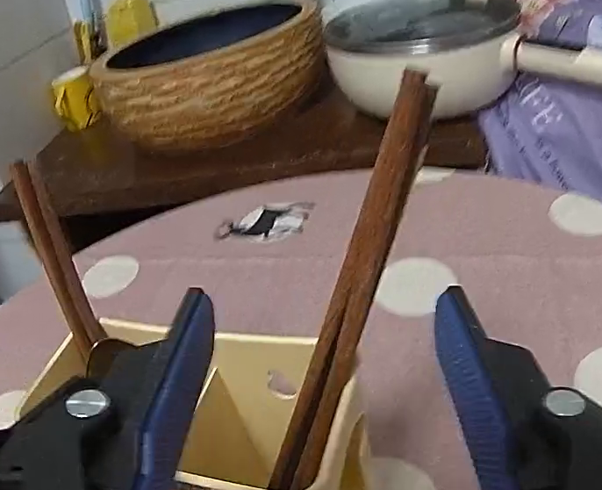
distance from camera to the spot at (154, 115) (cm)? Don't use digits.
seventy-two centimetres
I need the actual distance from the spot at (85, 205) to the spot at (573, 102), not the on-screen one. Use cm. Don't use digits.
seventy centimetres
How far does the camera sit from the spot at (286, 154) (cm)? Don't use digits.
seventy-one centimetres
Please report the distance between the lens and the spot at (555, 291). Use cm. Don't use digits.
forty centimetres
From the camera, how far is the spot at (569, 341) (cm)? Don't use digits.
thirty-six centimetres
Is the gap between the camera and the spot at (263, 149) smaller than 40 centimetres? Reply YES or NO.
NO
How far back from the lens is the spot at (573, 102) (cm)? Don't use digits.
fifty-nine centimetres
